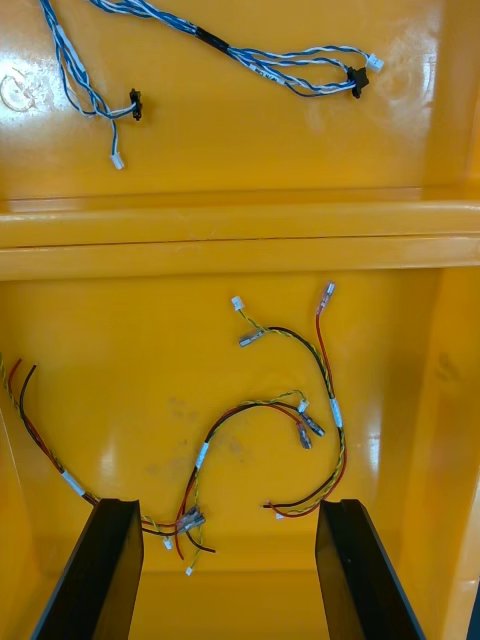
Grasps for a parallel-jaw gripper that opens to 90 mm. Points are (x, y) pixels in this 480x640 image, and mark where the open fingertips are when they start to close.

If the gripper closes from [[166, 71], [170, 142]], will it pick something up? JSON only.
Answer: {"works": false, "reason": "misses"}

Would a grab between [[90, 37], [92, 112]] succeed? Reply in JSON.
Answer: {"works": false, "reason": "slips"}

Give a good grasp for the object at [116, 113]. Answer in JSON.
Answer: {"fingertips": [[116, 70], [120, 141]]}

